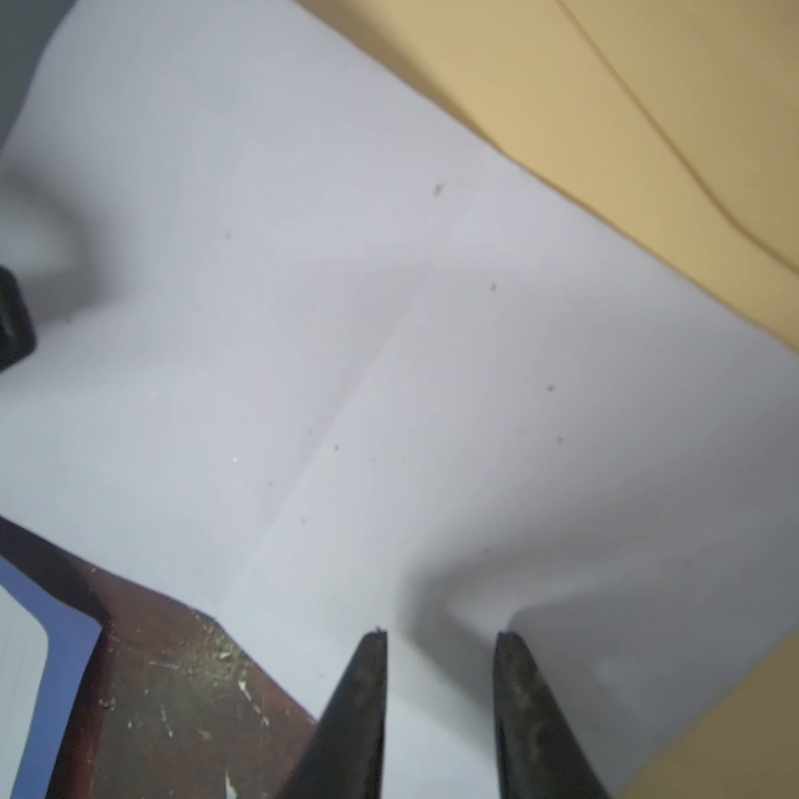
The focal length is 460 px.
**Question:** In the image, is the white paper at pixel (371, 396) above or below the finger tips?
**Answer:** Above

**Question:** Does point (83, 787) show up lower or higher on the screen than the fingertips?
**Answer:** Lower

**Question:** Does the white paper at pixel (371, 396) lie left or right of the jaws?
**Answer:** Left

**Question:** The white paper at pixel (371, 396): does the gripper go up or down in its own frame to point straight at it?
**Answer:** Up

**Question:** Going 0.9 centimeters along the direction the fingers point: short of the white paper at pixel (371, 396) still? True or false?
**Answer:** True

